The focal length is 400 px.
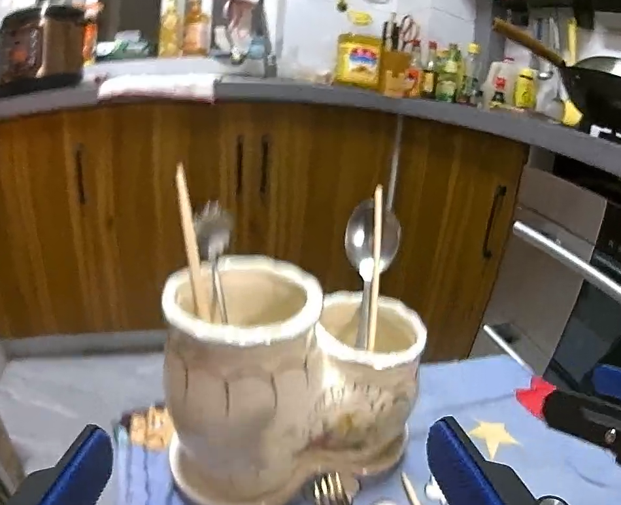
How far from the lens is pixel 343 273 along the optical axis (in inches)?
47.56

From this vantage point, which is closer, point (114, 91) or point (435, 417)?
point (435, 417)

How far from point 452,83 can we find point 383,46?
284 mm

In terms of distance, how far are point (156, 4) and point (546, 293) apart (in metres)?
1.60

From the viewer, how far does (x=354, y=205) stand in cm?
112.9

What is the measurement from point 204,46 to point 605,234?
1.42 m

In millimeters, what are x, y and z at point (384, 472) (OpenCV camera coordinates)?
(61, 169, 278)

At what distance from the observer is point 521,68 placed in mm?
1193

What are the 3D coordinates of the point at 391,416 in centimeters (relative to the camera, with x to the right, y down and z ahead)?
(5.3, 10.2, 23.7)

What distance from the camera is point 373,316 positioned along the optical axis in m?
0.28

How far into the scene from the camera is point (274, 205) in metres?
1.06

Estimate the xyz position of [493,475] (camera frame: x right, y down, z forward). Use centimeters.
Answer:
(4.4, 4.9, 7.6)

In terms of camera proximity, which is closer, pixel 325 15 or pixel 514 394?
pixel 514 394

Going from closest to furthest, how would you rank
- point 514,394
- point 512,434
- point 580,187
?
point 512,434 < point 514,394 < point 580,187

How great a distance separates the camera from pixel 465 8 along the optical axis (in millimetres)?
1271

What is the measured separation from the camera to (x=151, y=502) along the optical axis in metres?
0.22

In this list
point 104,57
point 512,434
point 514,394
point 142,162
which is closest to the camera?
point 512,434

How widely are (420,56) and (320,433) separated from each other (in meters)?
1.38

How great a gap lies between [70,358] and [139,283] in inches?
14.40

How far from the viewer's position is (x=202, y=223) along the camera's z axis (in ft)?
0.73

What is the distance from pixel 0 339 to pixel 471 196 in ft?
4.39

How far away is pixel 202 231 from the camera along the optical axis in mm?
223
